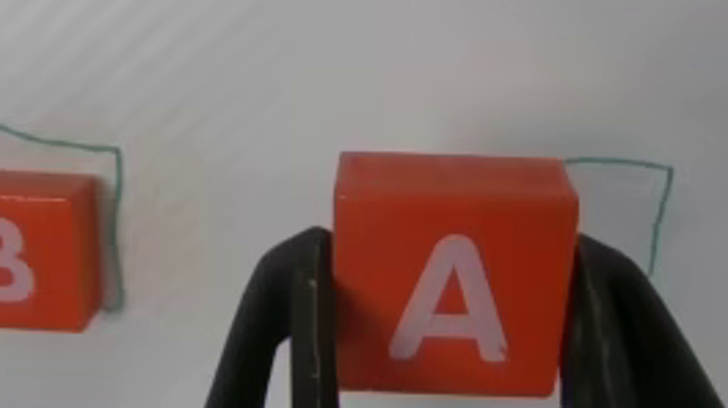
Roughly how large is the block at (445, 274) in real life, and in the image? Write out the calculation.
Physical size ≈ 2.9 cm
Edges: (334, 270), (569, 279)
Size in pixels = √((569 - 334)² + (279 - 270)²) = 235 px
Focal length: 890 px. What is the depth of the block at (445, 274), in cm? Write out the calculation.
Distance = focal length × physical size / size in pixels = 890 × 2.9 / 235 = 11.0 cm
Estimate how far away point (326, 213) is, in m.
0.18
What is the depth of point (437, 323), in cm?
11.4
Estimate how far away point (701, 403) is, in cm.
9.1
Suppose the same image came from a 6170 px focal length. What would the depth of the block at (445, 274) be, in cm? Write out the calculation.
Distance = focal length × physical size / size in pixels = 6170 × 2.9 / 235 = 76.1 cm
